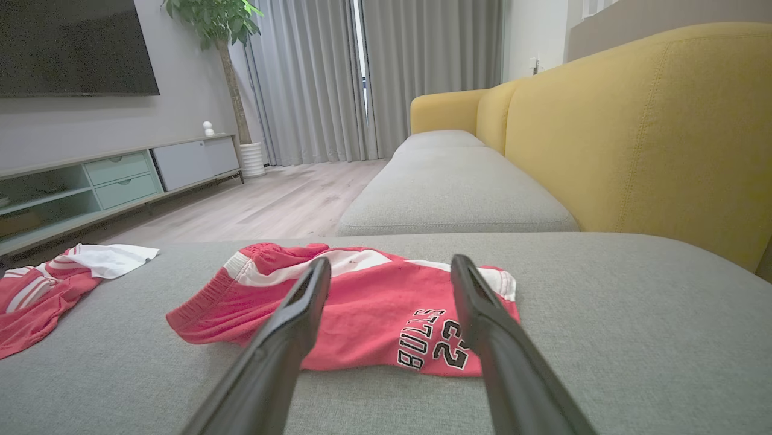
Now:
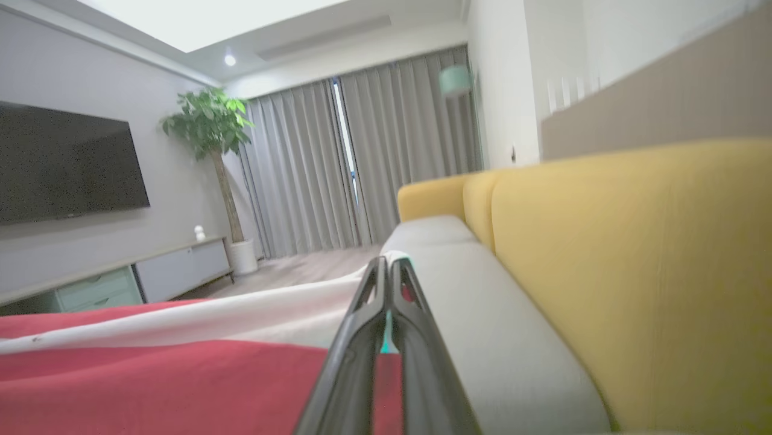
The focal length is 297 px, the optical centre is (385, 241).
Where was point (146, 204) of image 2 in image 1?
[156, 92]
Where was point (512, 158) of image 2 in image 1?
[534, 72]
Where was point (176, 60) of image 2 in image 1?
out of view
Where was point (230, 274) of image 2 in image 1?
[239, 175]
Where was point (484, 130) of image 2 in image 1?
[509, 43]
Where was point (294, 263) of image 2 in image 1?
[301, 170]
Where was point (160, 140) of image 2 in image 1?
[165, 23]
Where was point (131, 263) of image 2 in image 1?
[149, 148]
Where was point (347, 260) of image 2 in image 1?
[353, 170]
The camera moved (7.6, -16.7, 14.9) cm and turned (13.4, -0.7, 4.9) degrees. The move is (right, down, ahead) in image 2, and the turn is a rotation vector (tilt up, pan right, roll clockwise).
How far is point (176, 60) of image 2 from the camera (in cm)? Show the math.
Same point in image 1: out of view, so can't triangulate
Estimated depth: about 294.1 cm
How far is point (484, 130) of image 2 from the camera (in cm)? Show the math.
Same point in image 1: (509, 43)
Lens distortion: small
With the camera's turn undone = (509, 43) rotated by (-13.4, 0.7, -4.9) degrees = (486, 122)
Shift in y = 122 - 130 = -8 px, too small to triangulate
Estimated depth: about 297.2 cm
